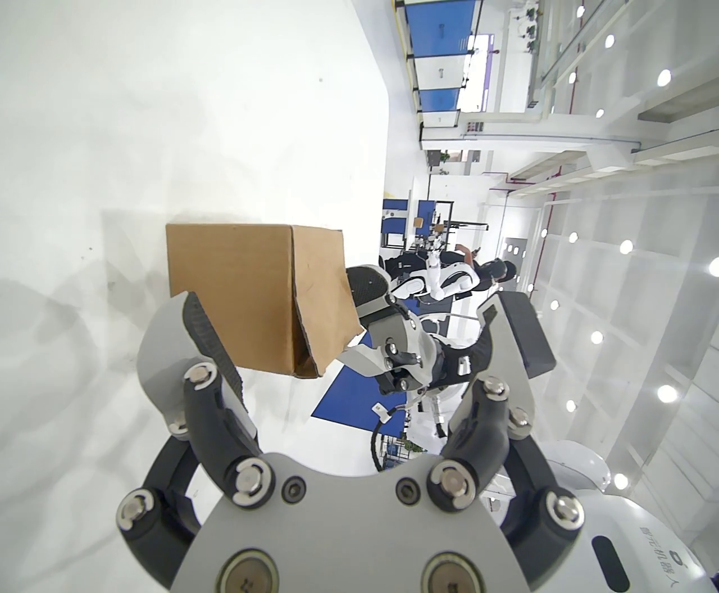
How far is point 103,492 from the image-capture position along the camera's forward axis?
0.426 ft

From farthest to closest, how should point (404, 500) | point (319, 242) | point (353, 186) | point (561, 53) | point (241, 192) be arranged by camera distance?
point (561, 53) → point (353, 186) → point (241, 192) → point (319, 242) → point (404, 500)

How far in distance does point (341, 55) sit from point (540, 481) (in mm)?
477

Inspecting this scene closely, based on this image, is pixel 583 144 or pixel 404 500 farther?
pixel 583 144

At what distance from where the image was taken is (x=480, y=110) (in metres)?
5.159

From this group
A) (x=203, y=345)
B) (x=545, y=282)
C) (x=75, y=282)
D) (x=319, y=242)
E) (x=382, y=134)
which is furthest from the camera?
(x=545, y=282)

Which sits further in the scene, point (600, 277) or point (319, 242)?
point (600, 277)

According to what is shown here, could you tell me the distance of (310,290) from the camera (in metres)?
0.153

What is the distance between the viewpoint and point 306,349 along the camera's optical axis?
0.530 ft

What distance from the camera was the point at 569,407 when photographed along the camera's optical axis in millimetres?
5144

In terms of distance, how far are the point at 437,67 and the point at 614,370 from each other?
5.831 metres

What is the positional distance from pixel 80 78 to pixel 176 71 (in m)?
0.057

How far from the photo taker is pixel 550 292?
5.880m

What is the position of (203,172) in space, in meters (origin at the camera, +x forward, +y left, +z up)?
(0.170, 0.095, 0.085)

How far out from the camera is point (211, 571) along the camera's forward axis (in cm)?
4.6

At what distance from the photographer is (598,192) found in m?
4.845

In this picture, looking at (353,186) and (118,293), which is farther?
(353,186)

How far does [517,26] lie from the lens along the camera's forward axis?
4.471 meters

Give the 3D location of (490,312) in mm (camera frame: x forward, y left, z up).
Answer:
(223, -117, -7)

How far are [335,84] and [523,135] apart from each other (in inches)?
237.13

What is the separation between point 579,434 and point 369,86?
6.828 meters

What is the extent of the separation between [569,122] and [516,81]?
4.528 feet

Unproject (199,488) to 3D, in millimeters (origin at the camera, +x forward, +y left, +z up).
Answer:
(201, 118, -145)
